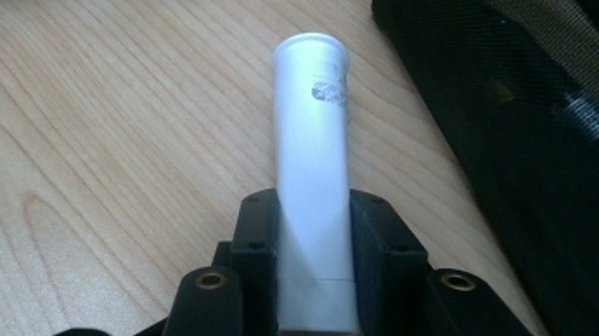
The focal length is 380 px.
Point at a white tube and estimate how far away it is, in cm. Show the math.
Location: (310, 172)
Opposite edges: (277, 185), (346, 183)
Apparent span = sqrt((346 - 277)**2 + (185 - 183)**2) = 69 px
Actual span ~ 1.8 cm
Distance from the camera = focal length * actual span / apparent span = 380 * 1.8 / 69 = 9.9 cm
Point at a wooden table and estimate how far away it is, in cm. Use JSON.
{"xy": [38, 129], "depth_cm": 12.9}
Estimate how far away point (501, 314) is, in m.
0.062
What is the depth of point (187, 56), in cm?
14.6
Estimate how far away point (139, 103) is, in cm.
13.5
